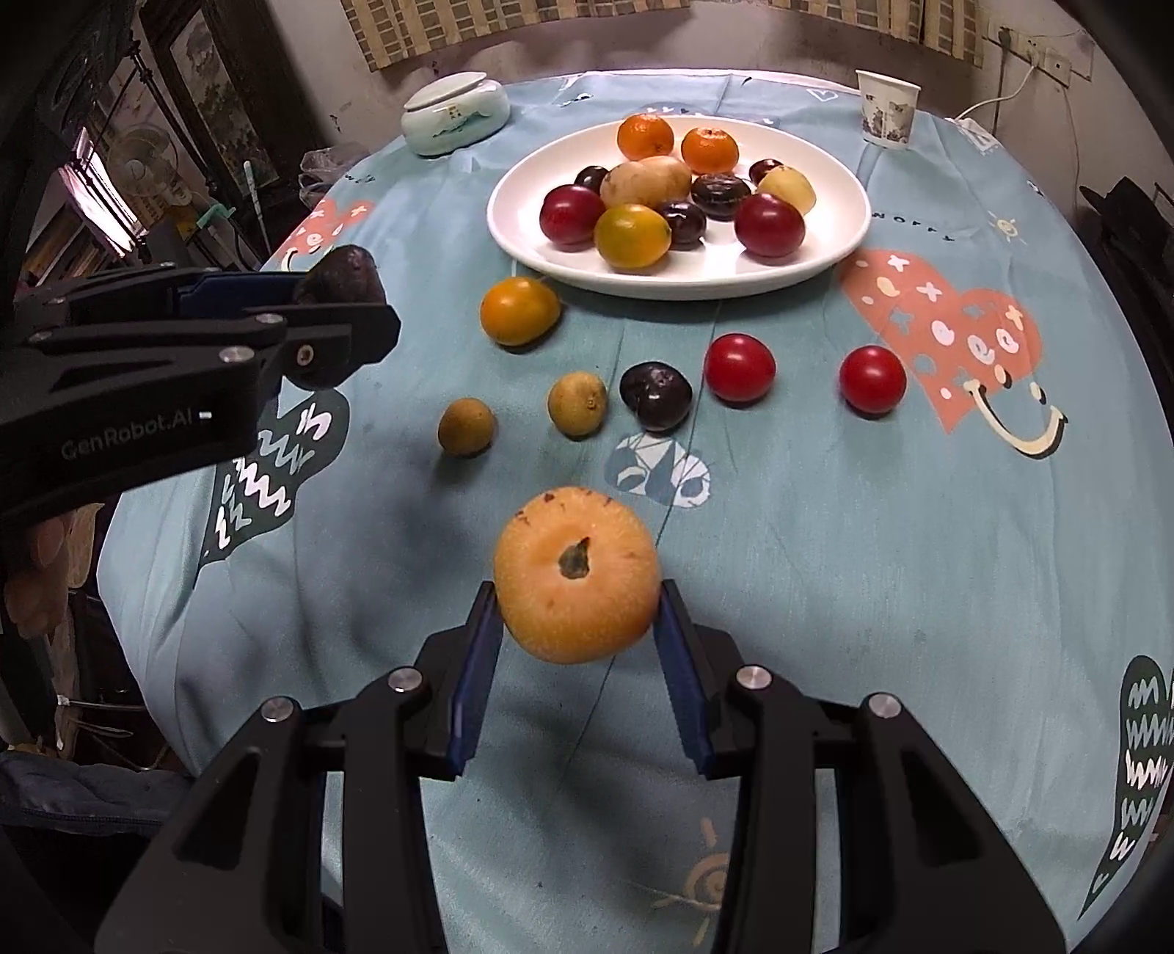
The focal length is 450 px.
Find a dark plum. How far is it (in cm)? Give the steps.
Position in the image: (654, 389)
Endpoints: (636, 365), (680, 423)
Size in pixels = √((680 − 636)² + (423 − 365)²) = 73 px
Actual size ≈ 3.2 cm
Depth = focal length × actual size ÷ size in pixels = 450 × 3.2 ÷ 73 = 19.7 cm
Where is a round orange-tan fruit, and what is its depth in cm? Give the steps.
Position in the image: (577, 571)
Endpoints: (560, 488), (592, 660)
Size in pixels = √((592 − 560)² + (660 − 488)²) = 175 px
Actual size ≈ 4.4 cm
Depth = focal length × actual size ÷ size in pixels = 450 × 4.4 ÷ 175 = 11.3 cm
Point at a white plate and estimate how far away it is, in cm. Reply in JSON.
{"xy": [552, 166], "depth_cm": 29.8}
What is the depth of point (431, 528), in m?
0.196
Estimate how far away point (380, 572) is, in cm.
19.0
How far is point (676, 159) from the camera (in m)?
0.244
